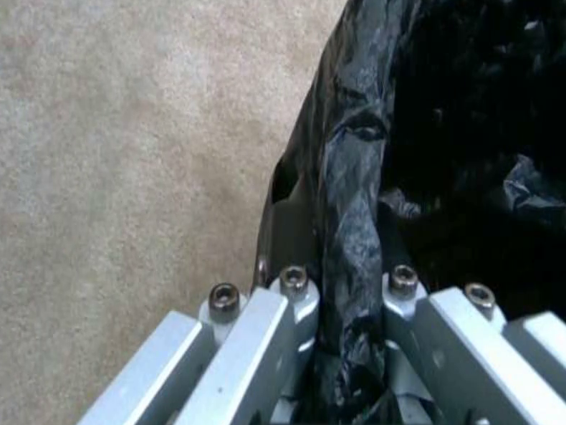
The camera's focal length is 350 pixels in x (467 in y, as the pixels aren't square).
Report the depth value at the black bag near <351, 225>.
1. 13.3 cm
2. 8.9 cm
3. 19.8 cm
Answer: 2
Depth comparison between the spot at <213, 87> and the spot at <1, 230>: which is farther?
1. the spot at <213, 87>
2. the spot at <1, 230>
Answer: 1
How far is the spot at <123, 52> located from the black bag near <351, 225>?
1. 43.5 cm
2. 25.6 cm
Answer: 1
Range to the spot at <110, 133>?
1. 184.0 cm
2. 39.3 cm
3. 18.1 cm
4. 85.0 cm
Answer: 2
